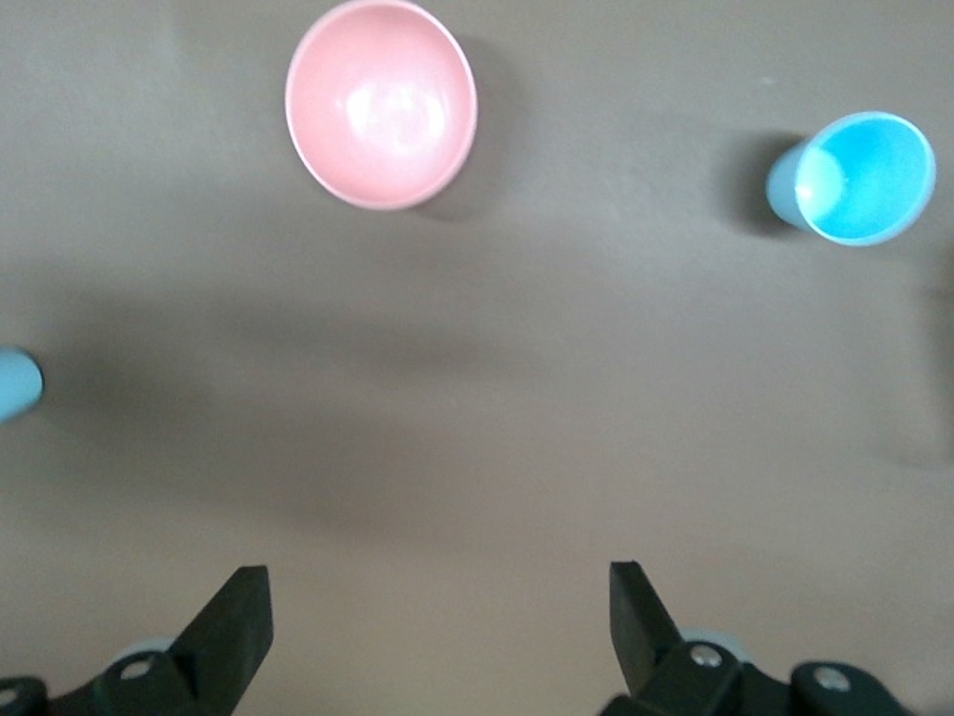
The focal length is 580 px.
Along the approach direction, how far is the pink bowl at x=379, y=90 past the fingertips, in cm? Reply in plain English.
That'd be 29.6cm.
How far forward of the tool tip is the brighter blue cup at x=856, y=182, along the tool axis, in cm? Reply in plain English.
25.9cm ahead.
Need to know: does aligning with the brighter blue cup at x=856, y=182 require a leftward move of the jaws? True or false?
False
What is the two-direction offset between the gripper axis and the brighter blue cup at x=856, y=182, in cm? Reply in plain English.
It's 28.0cm right and 15.7cm up in the gripper's frame.
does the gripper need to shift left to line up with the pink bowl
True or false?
True
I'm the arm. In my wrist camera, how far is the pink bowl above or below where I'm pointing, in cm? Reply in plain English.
23.0cm up relative to the gripper axis.
